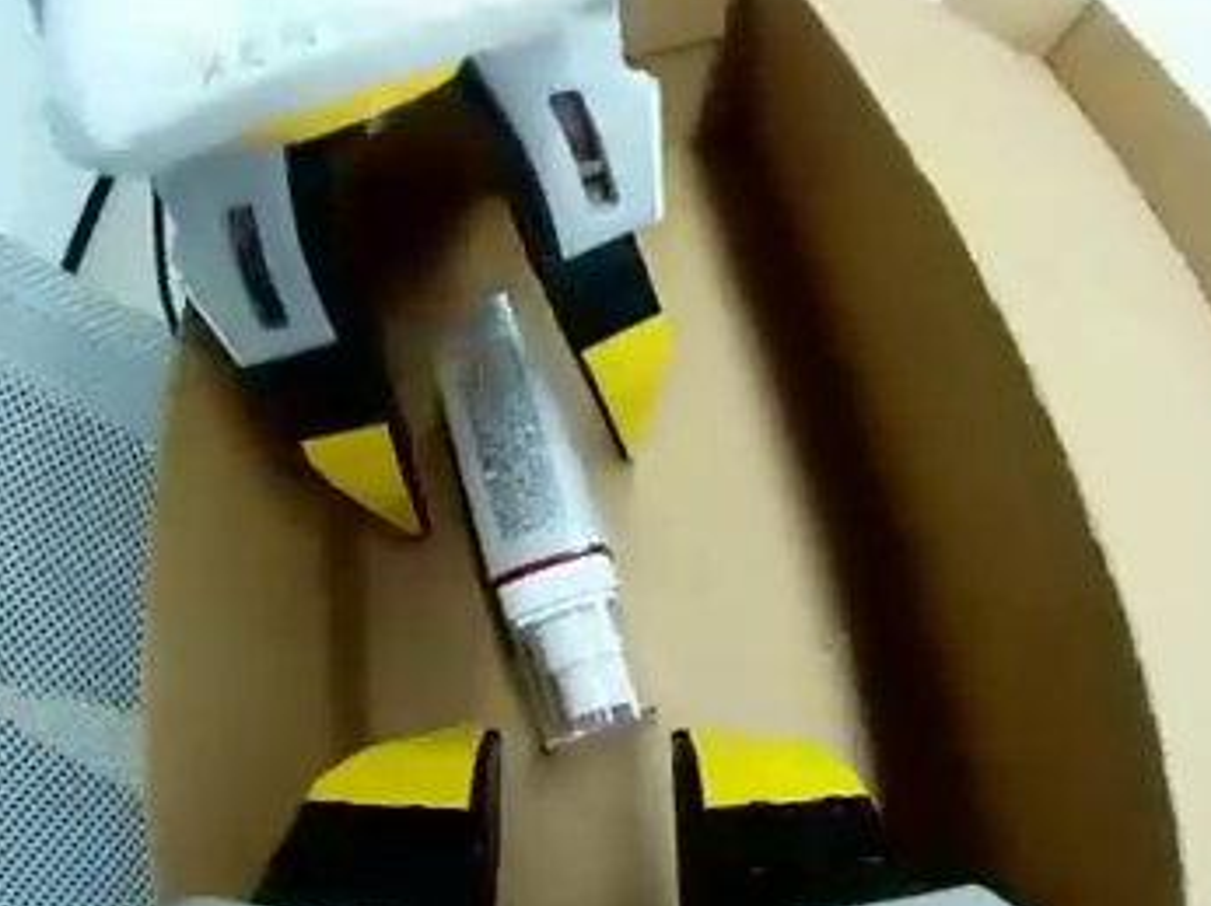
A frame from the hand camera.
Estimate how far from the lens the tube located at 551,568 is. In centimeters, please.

16.3 cm

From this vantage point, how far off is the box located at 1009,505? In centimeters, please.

11.4 cm

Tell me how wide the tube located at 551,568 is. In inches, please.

1.1 in

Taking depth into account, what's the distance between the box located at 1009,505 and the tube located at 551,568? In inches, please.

3.8 in

